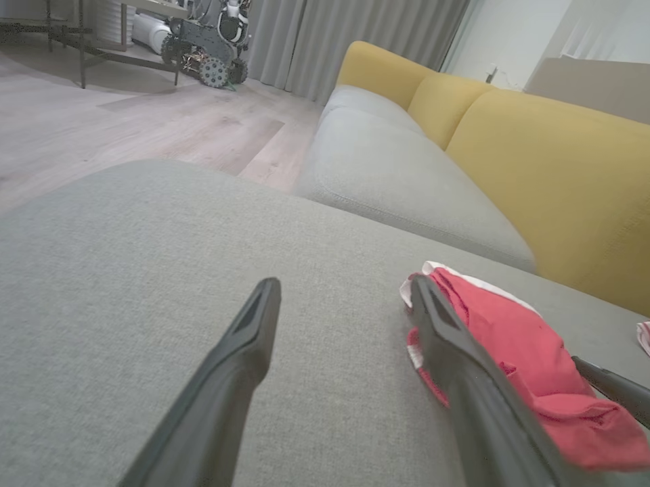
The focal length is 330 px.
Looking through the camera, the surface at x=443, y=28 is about 312.6 cm away.
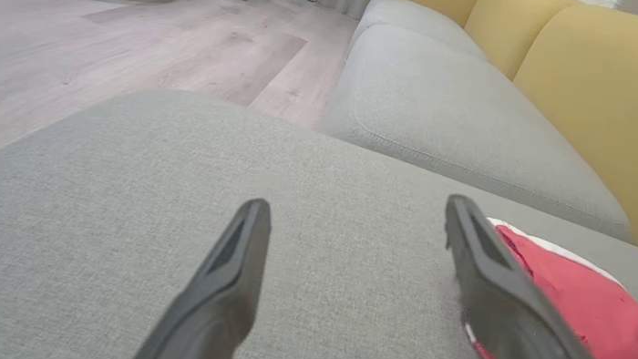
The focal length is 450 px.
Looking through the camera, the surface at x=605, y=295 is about 28.6 cm away.
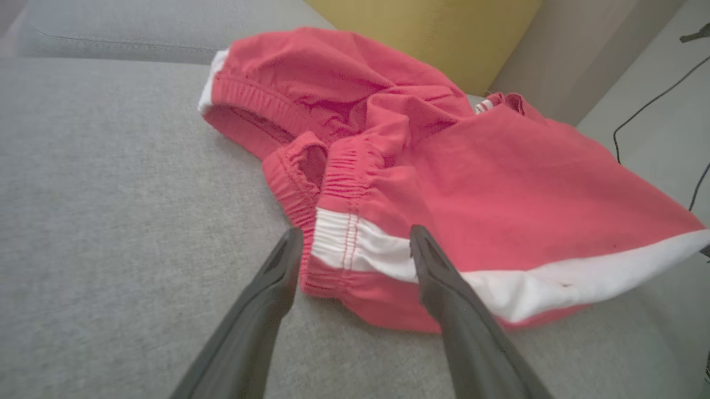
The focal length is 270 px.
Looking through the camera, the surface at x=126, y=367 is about 9.1 cm away.
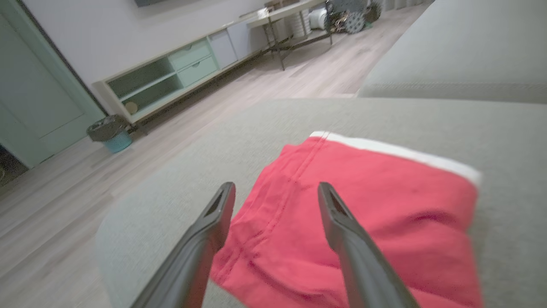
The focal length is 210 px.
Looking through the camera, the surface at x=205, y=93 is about 224.7 cm away.
